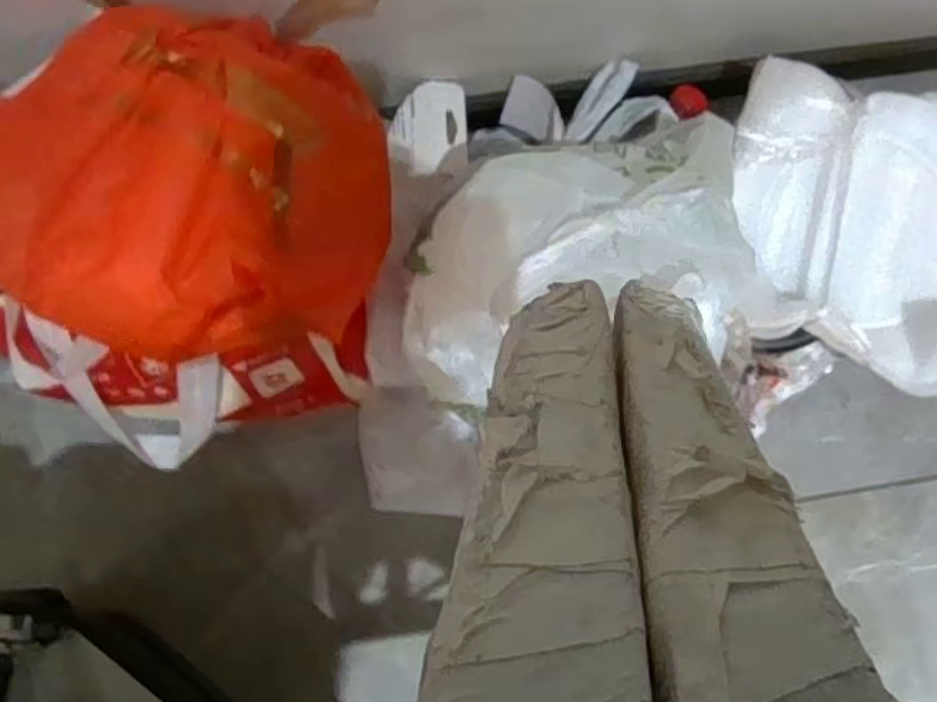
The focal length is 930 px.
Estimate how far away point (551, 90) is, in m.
0.77
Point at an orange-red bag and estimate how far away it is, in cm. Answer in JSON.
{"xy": [162, 189], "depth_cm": 48.8}
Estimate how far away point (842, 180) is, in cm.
66.6
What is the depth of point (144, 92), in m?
0.50
